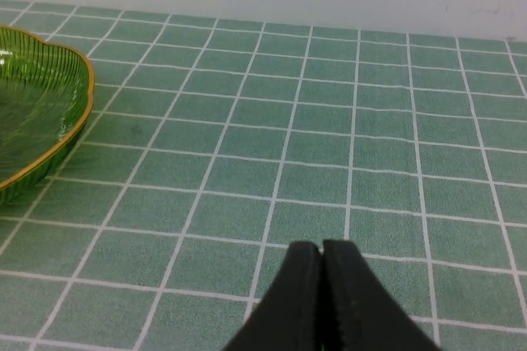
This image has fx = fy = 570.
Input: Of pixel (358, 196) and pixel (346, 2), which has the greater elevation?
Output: Of pixel (358, 196) and pixel (346, 2), pixel (346, 2) is higher.
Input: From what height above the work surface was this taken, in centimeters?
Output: The lens's height over the work surface is 25 cm.
